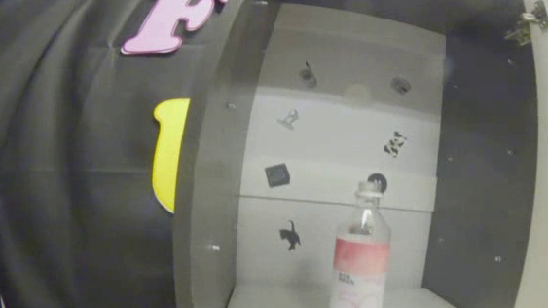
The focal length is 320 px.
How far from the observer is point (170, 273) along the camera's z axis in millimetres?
662

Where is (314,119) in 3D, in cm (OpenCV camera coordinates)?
(7.3, -7.3, 57.2)

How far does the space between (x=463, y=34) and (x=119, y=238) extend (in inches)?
35.88

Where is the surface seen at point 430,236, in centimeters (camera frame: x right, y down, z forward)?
(29.6, 17.3, 51.6)

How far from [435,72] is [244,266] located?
0.59 m

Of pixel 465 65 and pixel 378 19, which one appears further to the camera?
pixel 378 19

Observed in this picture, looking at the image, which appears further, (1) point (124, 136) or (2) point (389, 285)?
(1) point (124, 136)

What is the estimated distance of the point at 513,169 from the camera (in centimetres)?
32.1

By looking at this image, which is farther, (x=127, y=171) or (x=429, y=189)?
(x=127, y=171)

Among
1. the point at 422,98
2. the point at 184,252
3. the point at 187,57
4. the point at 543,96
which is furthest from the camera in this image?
the point at 187,57

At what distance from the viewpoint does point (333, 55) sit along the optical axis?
596 mm

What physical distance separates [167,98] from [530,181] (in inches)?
30.85

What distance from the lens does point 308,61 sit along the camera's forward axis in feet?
1.95

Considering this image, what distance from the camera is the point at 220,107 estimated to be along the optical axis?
30.2 cm

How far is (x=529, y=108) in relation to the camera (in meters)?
0.30

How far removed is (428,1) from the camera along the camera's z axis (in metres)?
0.47

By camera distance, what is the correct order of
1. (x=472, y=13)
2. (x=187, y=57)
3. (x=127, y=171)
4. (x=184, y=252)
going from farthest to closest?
(x=187, y=57), (x=127, y=171), (x=472, y=13), (x=184, y=252)

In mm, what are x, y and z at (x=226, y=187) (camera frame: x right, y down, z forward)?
(-62, 46, 399)

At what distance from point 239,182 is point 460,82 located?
457 mm

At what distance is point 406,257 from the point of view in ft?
1.70

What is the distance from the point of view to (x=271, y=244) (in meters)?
0.53

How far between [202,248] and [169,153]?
499 mm

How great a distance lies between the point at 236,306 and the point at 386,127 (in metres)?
0.45
